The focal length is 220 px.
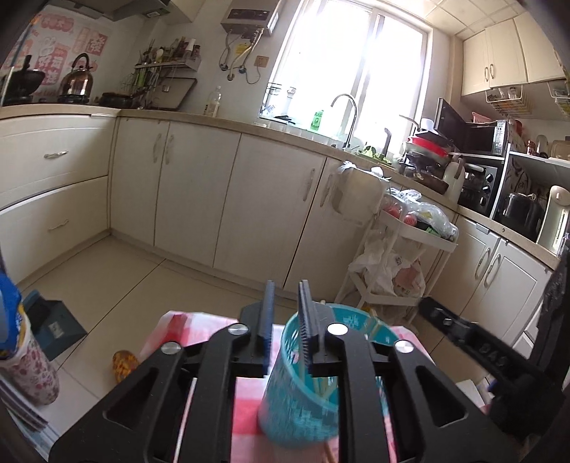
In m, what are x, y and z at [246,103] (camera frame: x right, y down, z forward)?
(-0.246, -0.849, 1.270)

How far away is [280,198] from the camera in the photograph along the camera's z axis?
931 millimetres

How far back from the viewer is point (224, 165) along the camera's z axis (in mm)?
901

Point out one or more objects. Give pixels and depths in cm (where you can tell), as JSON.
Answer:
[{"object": "floral cup", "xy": [29, 374]}, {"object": "teal mesh utensil holder", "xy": [299, 392]}, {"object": "white trolley", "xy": [410, 242], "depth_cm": 73.1}, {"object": "blue bin", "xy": [53, 328]}, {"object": "red-and-white checked cloth", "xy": [246, 410], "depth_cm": 20.6}]

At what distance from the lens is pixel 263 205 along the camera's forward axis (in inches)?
37.34

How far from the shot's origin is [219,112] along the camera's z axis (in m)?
1.276

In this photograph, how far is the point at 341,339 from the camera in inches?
2.76

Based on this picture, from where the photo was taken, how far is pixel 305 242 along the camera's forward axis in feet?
3.245

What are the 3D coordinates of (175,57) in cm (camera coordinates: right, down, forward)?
(-76.0, -121.7, 102.9)

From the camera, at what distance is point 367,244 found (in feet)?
2.777

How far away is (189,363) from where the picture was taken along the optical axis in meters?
0.060

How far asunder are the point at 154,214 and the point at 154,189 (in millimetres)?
135

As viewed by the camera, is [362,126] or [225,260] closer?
[225,260]

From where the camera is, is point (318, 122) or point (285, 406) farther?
point (318, 122)

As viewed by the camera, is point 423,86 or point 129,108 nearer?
point 129,108

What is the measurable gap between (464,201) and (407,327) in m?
0.821

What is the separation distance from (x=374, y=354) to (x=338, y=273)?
3.256ft

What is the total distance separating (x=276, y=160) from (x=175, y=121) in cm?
52.2
